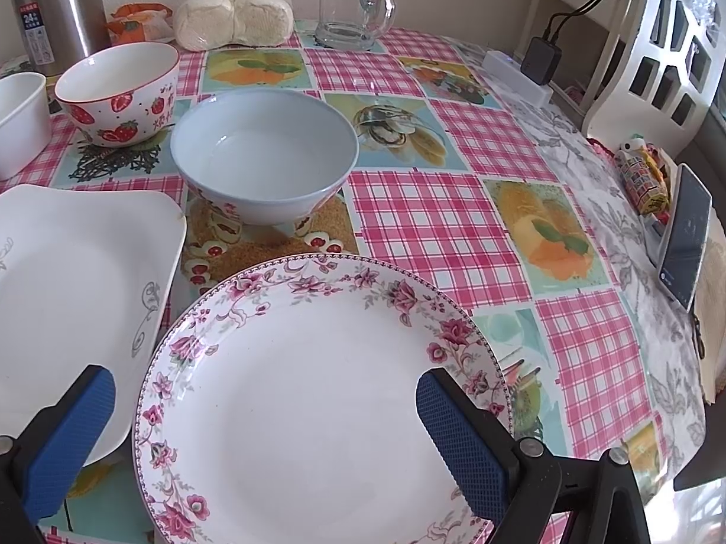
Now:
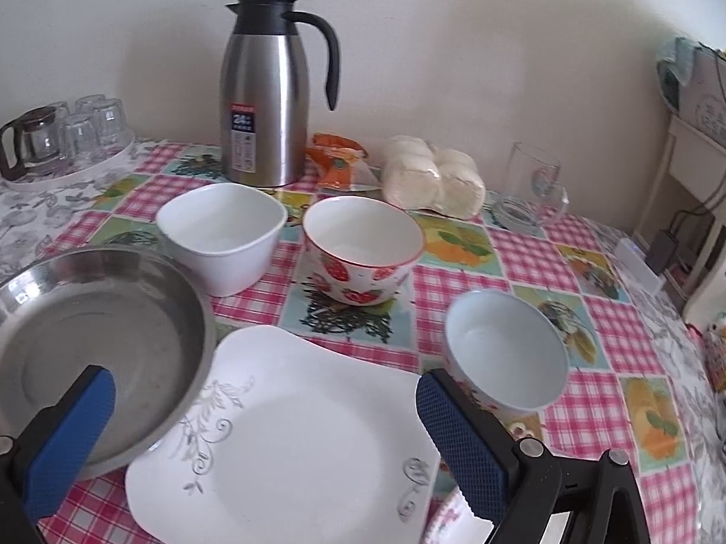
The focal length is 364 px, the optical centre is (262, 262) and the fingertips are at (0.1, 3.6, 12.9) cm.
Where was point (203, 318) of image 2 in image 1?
out of view
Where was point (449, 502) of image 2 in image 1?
[176, 328]
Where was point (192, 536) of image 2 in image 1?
out of view
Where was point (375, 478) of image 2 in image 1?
[119, 311]
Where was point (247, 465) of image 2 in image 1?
[7, 322]
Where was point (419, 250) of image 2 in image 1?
[167, 71]
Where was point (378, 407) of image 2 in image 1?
[121, 237]
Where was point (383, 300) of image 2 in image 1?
[151, 134]
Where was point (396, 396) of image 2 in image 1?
[136, 220]
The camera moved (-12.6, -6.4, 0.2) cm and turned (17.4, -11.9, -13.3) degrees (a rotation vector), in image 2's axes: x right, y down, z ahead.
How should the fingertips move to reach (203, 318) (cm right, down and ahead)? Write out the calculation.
Same point in image 1: out of view, so can't triangulate
Estimated depth: about 27.0 cm
Right of the camera = (x - centre x) * depth / focal length = (203 - 262) * 27.0 / 364 = -4.4 cm
Down from the camera = (y - centre y) * depth / focal length = (318 - 262) * 27.0 / 364 = 4.2 cm
Offset = (right, down, depth) - fingertips = (-4.4, 4.2, 27.0) - (0.1, 3.6, 12.9) = (-4.5, 0.6, 14.1) cm
Would closing now pinch that exact spot? no
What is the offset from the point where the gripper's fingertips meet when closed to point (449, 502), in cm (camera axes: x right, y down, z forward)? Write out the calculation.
Same point in image 1: (176, 328)
Lens distortion: too large to triangulate
Estimated depth: about 15.6 cm
Right of the camera: about 10.8 cm
Down from the camera: about 14.0 cm
Offset = (right, down, depth) - fingertips = (10.8, 14.0, 15.6) - (0.1, 3.6, 12.9) = (10.7, 10.4, 2.7) cm
Would closing now pinch that exact spot? no
